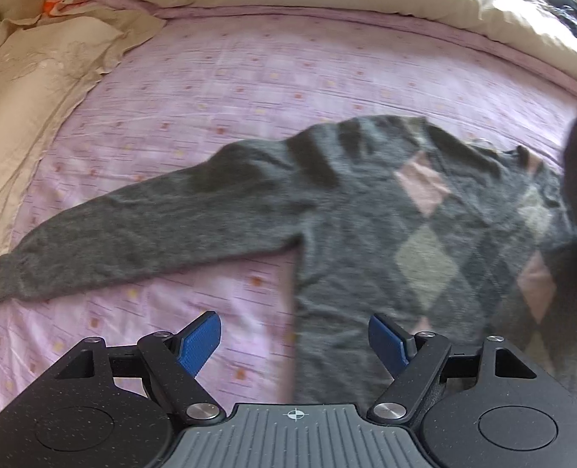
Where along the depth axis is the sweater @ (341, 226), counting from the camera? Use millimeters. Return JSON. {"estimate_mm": 311}
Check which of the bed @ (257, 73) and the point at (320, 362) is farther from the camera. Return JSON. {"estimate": "bed @ (257, 73)"}
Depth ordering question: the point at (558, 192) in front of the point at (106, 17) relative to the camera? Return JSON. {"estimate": true}
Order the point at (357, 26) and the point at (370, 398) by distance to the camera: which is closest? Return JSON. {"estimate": "point at (370, 398)"}
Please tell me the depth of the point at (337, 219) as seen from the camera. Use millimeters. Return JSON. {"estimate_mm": 315}
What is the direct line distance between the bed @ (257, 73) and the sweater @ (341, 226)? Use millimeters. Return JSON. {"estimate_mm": 285}
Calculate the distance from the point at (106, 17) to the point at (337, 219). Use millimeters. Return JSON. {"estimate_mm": 664}
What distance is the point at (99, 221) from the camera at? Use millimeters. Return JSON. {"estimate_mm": 320}
